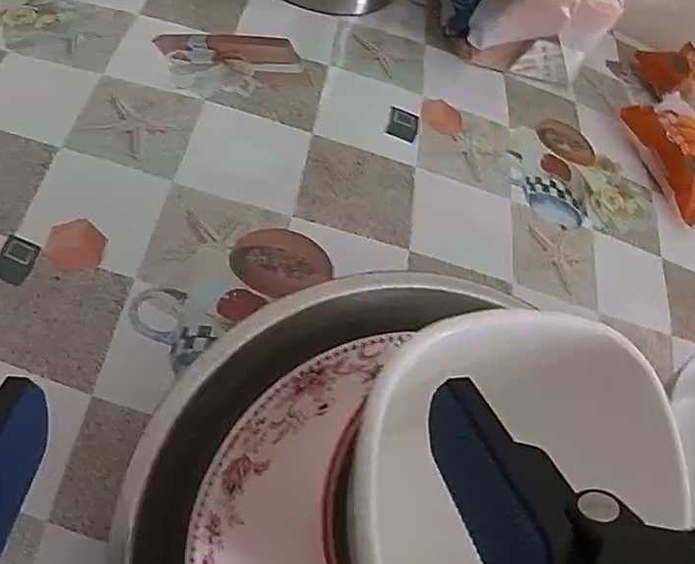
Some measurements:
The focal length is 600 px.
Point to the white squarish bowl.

column 579, row 420

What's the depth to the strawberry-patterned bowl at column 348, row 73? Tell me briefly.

The camera can't see the strawberry-patterned bowl from here.

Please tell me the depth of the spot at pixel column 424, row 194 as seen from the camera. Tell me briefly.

Roughly 357 mm.

